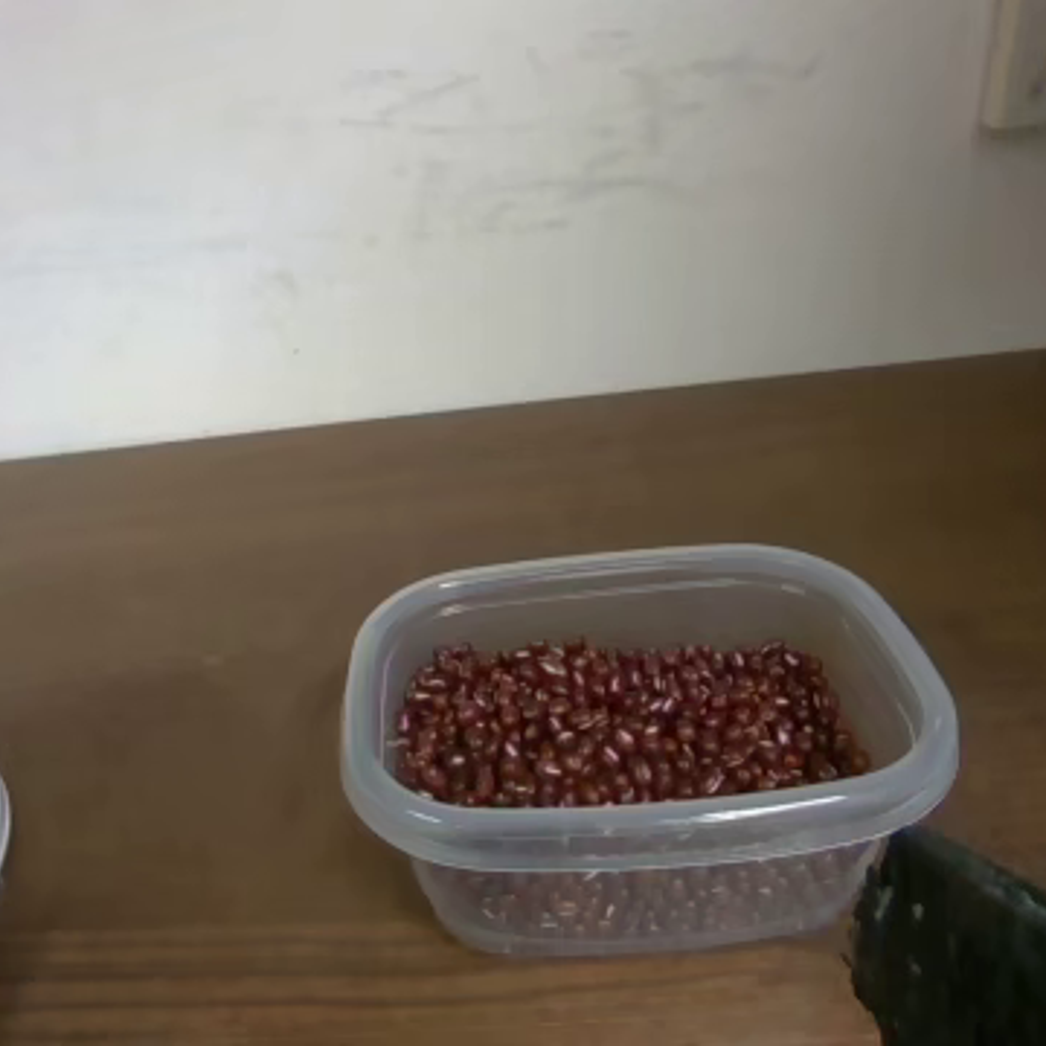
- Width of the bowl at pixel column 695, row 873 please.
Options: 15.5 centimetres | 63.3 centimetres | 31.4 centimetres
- 15.5 centimetres
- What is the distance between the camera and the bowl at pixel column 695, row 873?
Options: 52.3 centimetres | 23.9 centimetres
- 23.9 centimetres
